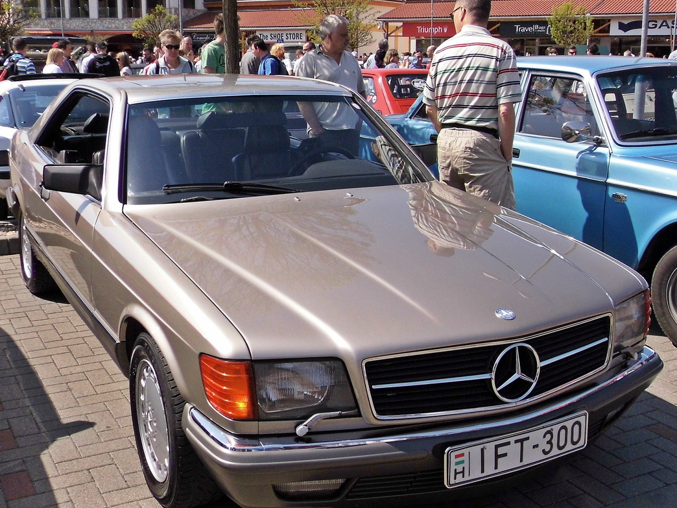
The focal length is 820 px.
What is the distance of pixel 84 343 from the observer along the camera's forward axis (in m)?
5.02

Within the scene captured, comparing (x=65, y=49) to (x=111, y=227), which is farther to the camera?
(x=65, y=49)

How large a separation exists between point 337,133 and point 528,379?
194 centimetres

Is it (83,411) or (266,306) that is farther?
(83,411)

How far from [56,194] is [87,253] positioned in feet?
2.65

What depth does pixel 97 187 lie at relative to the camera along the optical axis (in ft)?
12.6

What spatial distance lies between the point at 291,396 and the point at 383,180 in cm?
182

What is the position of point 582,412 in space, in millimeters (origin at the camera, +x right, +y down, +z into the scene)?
(867, 564, 2899)

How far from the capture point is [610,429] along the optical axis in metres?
3.68

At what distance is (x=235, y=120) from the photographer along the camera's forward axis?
399cm

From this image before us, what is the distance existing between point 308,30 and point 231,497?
1862 inches

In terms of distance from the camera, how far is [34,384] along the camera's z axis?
4.44 meters

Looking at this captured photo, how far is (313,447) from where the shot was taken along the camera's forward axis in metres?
2.56

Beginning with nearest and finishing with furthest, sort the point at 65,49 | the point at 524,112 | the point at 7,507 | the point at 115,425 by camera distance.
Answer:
the point at 7,507
the point at 115,425
the point at 524,112
the point at 65,49

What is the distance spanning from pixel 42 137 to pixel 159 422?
288 cm

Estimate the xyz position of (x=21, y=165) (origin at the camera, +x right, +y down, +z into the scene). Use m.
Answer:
(-2.19, -0.61, 5.62)

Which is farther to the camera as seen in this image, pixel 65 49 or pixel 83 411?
pixel 65 49

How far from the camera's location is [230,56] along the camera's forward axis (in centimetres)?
1400

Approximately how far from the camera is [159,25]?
58195 mm

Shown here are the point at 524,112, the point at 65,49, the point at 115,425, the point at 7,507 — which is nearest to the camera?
the point at 7,507

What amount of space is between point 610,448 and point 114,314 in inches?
91.7

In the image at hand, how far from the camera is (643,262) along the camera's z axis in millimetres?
5171

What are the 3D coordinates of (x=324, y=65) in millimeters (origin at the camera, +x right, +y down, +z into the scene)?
(-112, -1503, 6515)
